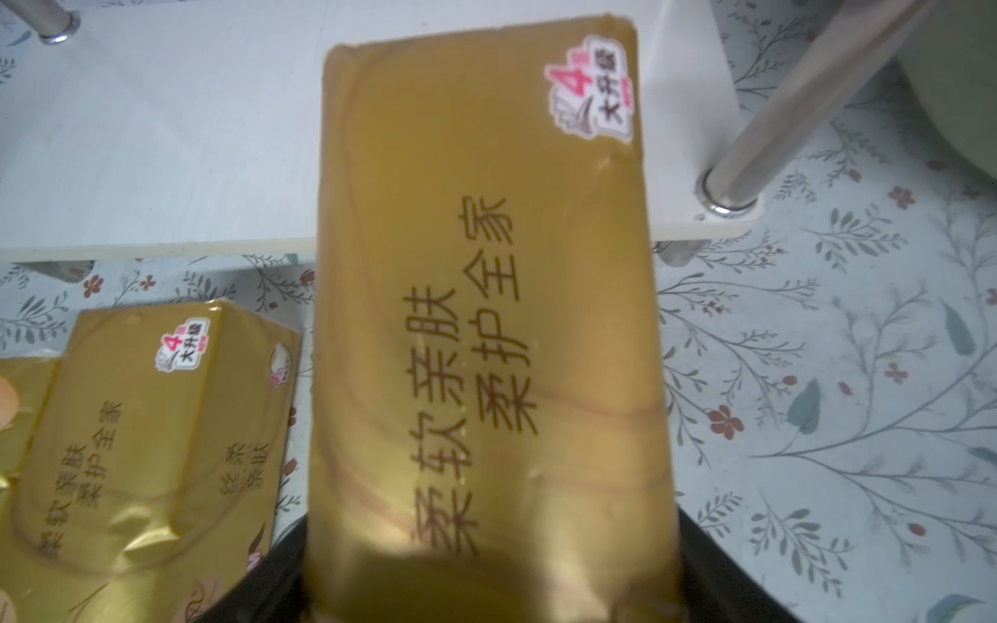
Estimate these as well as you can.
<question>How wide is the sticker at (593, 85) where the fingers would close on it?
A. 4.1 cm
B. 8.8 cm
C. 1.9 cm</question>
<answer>C</answer>
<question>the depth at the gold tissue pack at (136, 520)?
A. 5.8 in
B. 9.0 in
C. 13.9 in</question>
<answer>A</answer>
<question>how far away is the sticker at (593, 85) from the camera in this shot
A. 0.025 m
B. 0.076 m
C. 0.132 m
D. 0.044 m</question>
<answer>B</answer>
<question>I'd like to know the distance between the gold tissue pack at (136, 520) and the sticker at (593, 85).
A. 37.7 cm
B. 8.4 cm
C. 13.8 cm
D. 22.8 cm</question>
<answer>D</answer>
